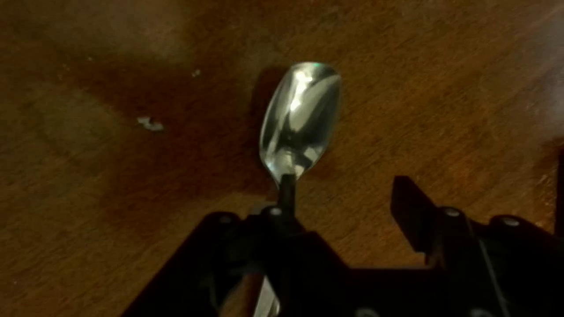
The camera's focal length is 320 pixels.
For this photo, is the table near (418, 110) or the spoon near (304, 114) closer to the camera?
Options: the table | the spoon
the spoon
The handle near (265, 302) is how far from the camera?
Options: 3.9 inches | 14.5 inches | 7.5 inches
7.5 inches
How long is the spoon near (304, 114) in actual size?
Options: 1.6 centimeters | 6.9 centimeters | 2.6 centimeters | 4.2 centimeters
6.9 centimeters
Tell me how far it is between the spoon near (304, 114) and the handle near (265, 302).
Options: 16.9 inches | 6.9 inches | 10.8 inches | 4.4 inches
4.4 inches
